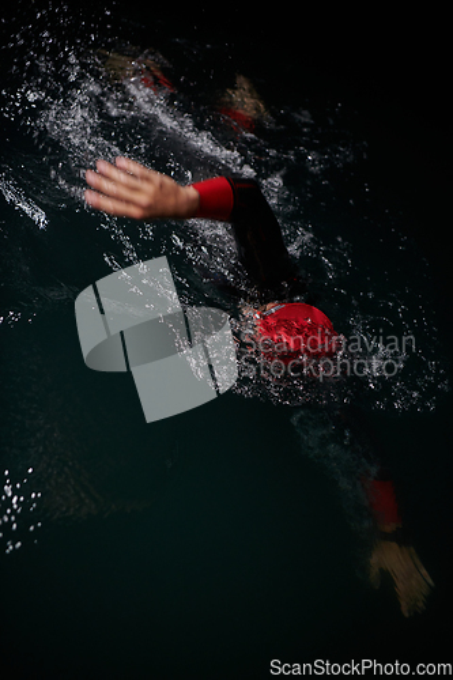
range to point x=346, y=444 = 39.0 in
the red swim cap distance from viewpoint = 35.4 in
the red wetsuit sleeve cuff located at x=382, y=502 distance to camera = 36.2 in
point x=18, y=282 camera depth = 36.5 in
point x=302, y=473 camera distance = 35.5 in
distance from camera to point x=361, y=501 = 36.0 in
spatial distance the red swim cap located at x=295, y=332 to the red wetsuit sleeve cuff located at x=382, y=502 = 15.8 in
